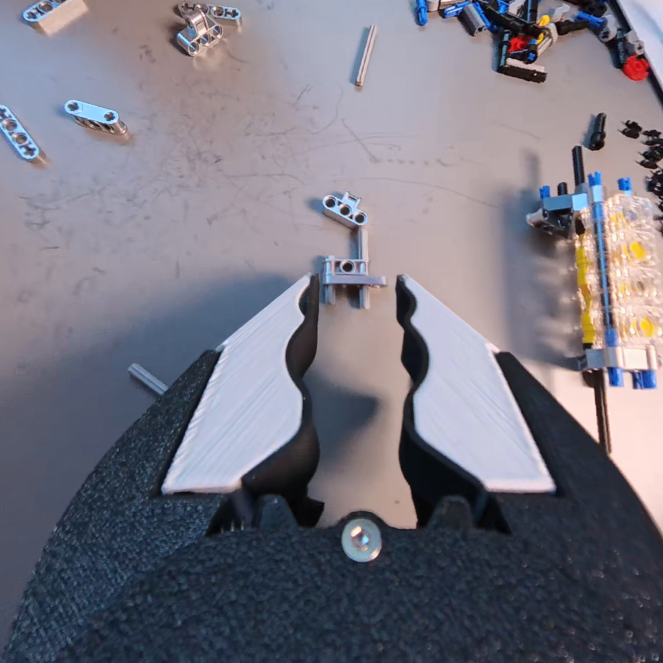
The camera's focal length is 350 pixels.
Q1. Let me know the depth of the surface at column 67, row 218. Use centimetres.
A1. About 16.7 cm

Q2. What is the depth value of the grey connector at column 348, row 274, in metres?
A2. About 0.160 m

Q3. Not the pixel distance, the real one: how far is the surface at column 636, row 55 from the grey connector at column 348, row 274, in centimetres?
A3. About 23.8 cm

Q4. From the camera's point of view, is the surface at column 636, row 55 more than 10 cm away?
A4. Yes

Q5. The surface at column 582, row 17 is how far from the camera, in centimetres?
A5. About 19.4 cm

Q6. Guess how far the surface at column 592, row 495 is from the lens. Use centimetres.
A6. About 5.9 cm

